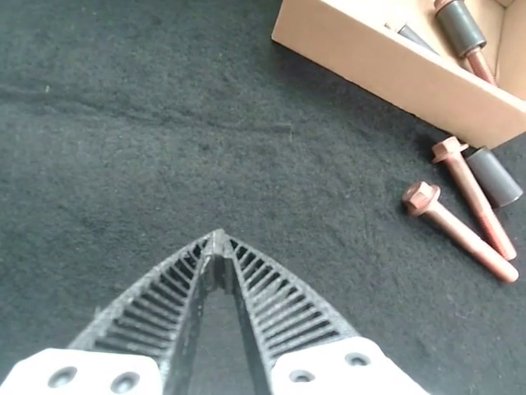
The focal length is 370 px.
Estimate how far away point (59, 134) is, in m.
0.163
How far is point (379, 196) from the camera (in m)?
0.194
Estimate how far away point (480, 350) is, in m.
0.179
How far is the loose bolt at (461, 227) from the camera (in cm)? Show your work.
Real size ≈ 6.5 cm
Edges: (407, 189), (509, 261)
Size in the image = sqrt((509 - 407)^2 + (261 - 189)^2) = 125 px
Distance from the camera = focal length * real size / size in the image = 370 * 6.5 / 125 = 19.2 cm
